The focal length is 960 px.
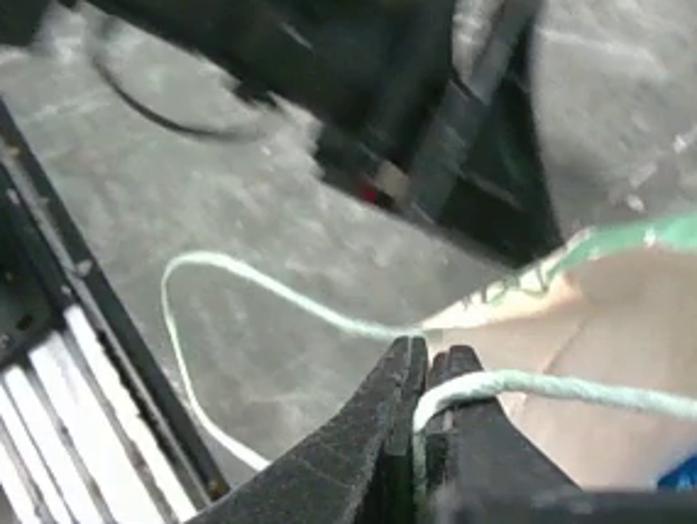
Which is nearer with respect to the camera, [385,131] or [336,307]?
[385,131]

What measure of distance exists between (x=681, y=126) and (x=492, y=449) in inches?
16.04

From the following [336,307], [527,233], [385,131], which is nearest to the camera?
[385,131]

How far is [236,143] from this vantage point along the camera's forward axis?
562 mm

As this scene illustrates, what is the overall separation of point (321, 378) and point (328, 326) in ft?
0.089

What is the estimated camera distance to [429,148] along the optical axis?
0.338 meters

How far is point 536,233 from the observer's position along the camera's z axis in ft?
1.215

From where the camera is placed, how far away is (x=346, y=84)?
13.45 inches

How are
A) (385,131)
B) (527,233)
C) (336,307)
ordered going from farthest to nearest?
1. (336,307)
2. (527,233)
3. (385,131)

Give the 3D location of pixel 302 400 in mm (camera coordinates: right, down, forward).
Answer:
(-23, 72, 510)

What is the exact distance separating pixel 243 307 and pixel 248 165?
0.268 ft

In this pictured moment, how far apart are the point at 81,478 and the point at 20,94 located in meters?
0.244

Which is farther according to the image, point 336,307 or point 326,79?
point 336,307

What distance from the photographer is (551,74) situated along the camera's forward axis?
502mm

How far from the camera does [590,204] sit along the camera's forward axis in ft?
1.568

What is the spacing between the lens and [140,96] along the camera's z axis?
594 mm

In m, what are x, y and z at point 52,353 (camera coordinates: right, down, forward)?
(-0.166, 0.052, 0.570)

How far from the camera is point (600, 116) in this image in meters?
0.487

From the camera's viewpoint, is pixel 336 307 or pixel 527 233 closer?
pixel 527 233

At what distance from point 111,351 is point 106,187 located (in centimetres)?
9.9

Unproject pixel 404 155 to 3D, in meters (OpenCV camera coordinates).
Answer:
(0.020, -0.037, 0.339)

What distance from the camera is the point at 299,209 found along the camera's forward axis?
537mm

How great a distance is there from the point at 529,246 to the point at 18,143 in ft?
1.228
